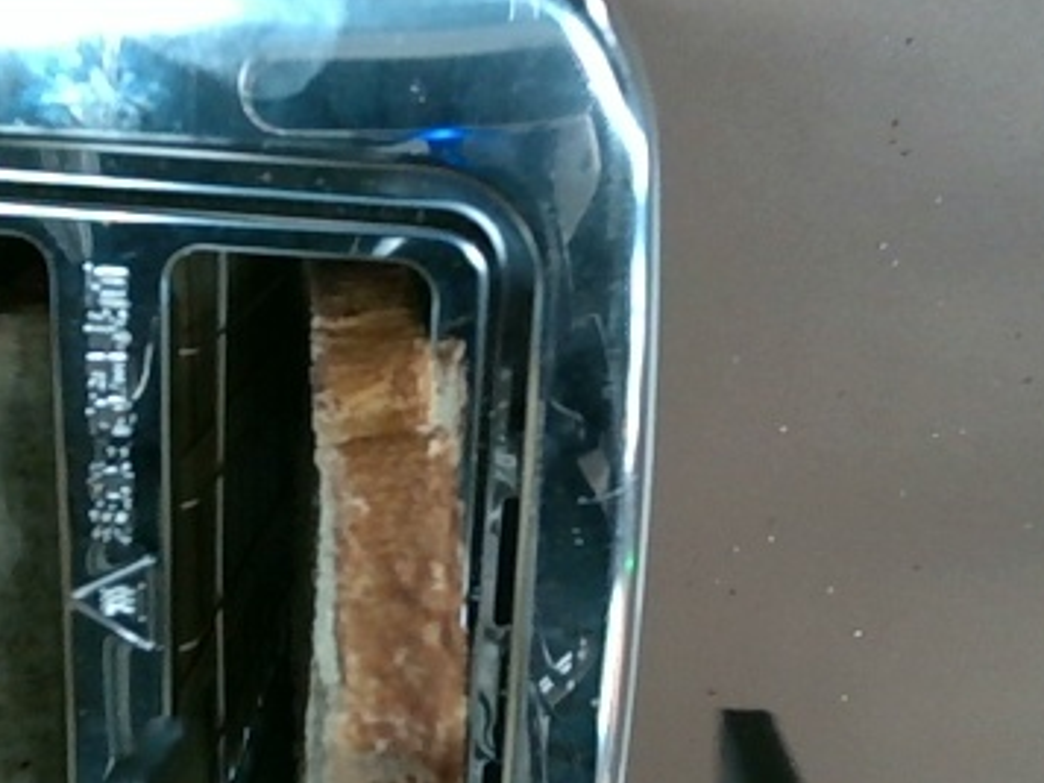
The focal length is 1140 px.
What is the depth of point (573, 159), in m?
0.148
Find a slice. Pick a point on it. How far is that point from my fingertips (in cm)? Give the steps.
Where the fingertips would meet: pixel (462, 758), depth ≈ 16.4 cm
Slice: pixel (385, 719), depth ≈ 12.4 cm
Forward = object depth - fingertip depth = 12.4 - 16.4 = -4.0 cm
Right of the fingertips ≈ -0.6 cm
Down from the fingertips ≈ -1.9 cm
Distance = √(forward² + right² + down²) = √((-4.0)² + (-0.6)² + (-1.9)²) = 4.5 cm
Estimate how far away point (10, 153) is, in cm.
14.5
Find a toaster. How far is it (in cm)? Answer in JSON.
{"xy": [151, 60], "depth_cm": 14.2}
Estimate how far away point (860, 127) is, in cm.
33.0
